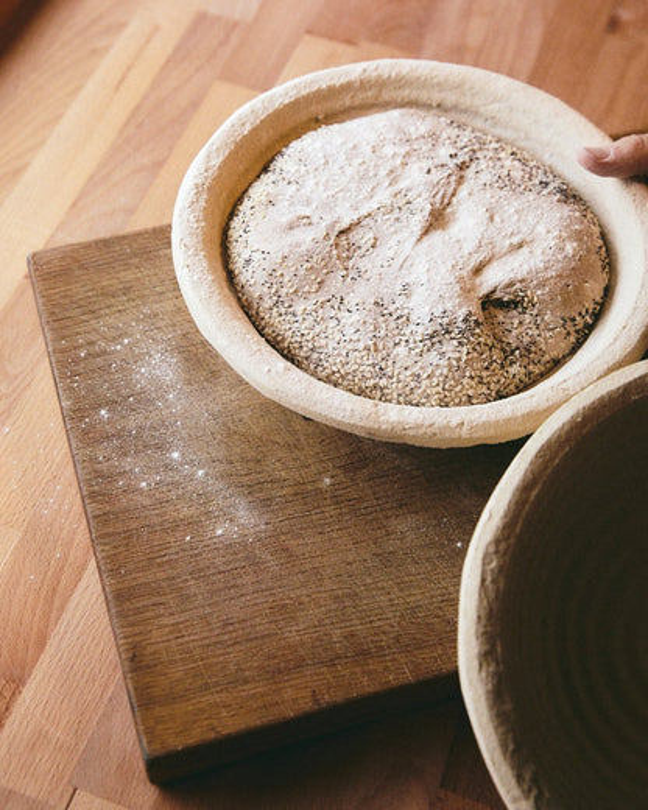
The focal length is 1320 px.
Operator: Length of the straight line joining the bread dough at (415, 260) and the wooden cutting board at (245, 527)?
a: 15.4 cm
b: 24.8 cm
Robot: a
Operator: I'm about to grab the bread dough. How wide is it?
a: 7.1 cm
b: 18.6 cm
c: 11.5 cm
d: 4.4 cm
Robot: b
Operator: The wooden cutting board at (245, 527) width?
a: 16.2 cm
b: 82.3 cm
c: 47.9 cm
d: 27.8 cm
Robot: d
